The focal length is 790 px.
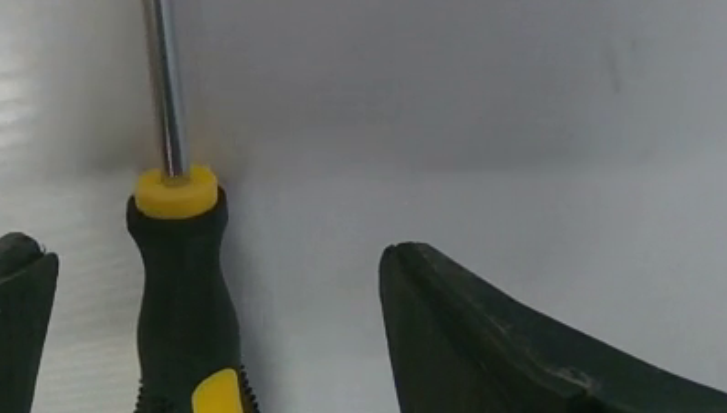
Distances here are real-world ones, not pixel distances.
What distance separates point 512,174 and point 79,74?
9.5cm

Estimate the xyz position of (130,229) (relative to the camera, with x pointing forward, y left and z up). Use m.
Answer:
(0.161, 0.049, -0.005)

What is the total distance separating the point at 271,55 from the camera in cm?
15.6

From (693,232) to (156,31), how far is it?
131 millimetres

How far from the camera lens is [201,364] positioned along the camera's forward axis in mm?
167

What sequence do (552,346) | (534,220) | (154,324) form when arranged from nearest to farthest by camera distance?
(552,346), (154,324), (534,220)

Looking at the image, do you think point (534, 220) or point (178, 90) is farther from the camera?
point (534, 220)

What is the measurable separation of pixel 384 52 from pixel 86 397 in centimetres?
11.1

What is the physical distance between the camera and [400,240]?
0.183m

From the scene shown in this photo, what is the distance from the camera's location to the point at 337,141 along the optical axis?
0.551 ft

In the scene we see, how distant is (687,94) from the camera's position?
0.178 m

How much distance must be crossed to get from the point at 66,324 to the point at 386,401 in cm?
8.3

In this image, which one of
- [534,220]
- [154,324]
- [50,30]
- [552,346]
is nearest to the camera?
[552,346]

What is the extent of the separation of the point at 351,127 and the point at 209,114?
0.099 ft

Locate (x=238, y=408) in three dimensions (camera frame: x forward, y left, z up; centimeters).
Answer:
(17.4, 2.8, -4.4)

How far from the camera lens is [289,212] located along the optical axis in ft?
0.573

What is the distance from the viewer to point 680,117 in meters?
0.181

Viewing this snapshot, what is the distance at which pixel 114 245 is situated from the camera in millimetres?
170

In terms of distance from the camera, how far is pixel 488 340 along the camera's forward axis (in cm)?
9.4

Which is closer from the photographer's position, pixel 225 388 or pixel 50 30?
pixel 50 30

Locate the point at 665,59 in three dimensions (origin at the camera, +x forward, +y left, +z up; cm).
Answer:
(17.3, -6.1, 3.1)

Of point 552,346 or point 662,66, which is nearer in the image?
point 552,346
